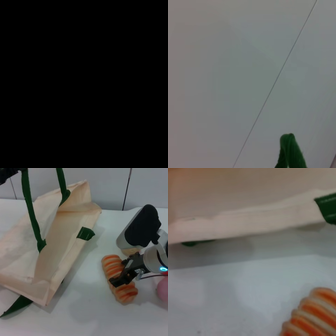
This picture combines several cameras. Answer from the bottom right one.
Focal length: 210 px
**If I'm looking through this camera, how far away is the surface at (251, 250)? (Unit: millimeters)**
238 millimeters

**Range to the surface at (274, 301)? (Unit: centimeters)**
21.4 centimeters

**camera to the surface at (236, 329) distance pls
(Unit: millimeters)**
201 millimeters

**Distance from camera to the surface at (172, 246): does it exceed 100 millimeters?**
Yep

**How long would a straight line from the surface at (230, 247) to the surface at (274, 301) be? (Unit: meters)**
0.077 meters

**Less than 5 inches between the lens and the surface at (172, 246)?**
Nope

